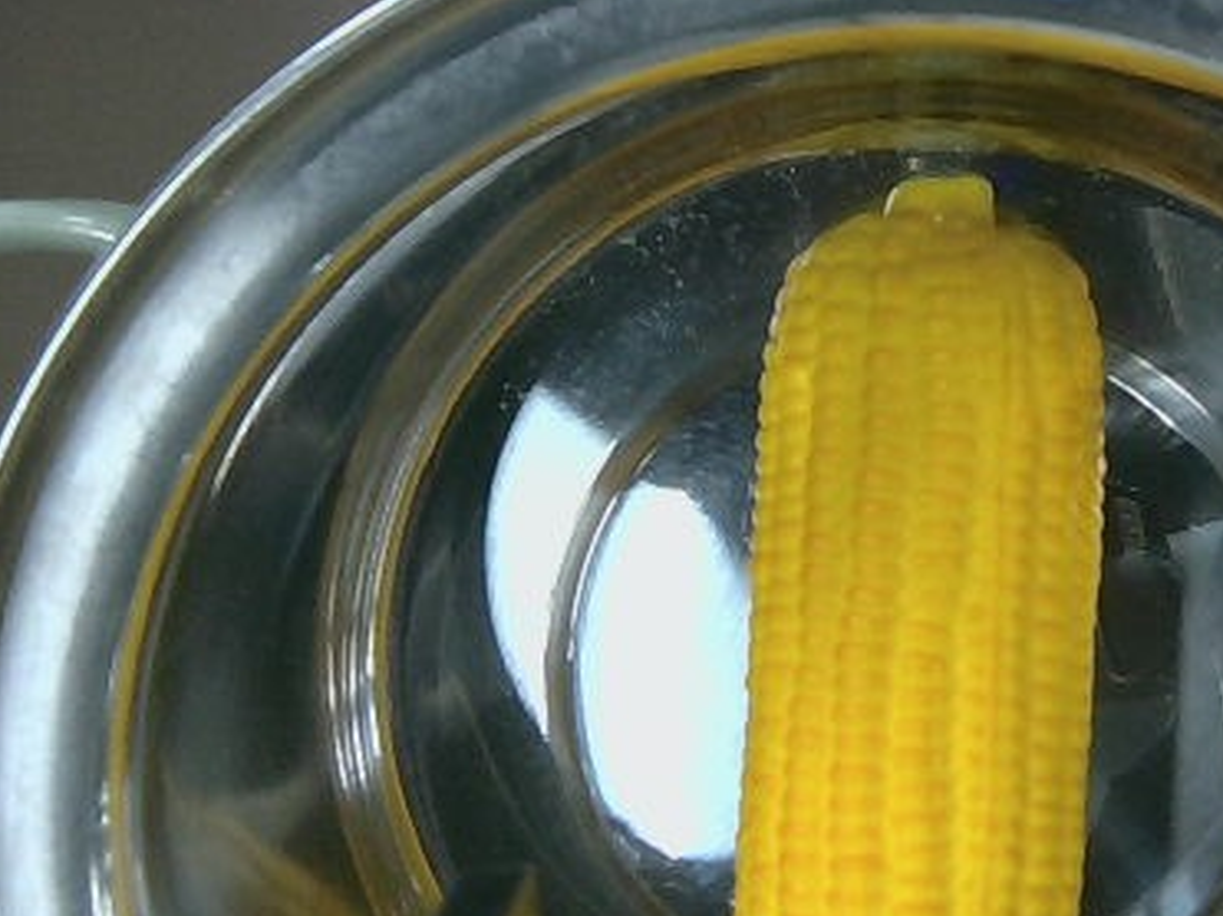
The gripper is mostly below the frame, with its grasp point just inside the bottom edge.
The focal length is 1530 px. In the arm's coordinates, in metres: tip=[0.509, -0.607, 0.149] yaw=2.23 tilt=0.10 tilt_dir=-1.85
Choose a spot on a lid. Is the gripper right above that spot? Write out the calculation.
Lid: at (347, 601)
Spot straight below the gripper: (959, 773)
Offset right in the image ≈ -0.095 m
Offset up in the image ≈ 0.019 m
Image right, in the arm's axes = (cos(yaw), sin(yaw)) = (cos(2.23), sin(2.23)) = (-0.612, 0.790)
Image up, in the arm's axes = (-sin(yaw), cos(yaw)) = (-0.790, -0.612)
Move = offset right × image right + offset up × image up = -0.095 × (-0.612, 0.790) + 0.019 × (-0.790, -0.612) = (0.043, -0.087) m
New position = tip + move = (0.509, -0.607) + (0.043, -0.087) = (0.552, -0.694) m
Distance to move = √(0.043² + (-0.087)²) = 0.097 m
Lined up (within 0.02 m)? 0.097 ≥ 0.02, so no
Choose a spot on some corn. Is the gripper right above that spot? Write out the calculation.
Corn: at (931, 387)
Spot straight below the gripper: (959, 773)
Offset right in the image ≈ -0.004 m
Offset up in the image ≈ 0.052 m
Image right, in the arm's axes = (cos(yaw), sin(yaw)) = (cos(2.23), sin(2.23)) = (-0.612, 0.790)
Image up, in the arm's axes = (-sin(yaw), cos(yaw)) = (-0.790, -0.612)
Move = offset right × image right + offset up × image up = -0.004 × (-0.612, 0.790) + 0.052 × (-0.790, -0.612) = (-0.039, -0.035) m
New position = tip + move = (0.509, -0.607) + (-0.039, -0.035) = (0.470, -0.642) m
Distance to move = √((-0.039)² + (-0.035)²) = 0.052 m
Lined up (within 0.02 m)? 0.052 ≥ 0.02, so no
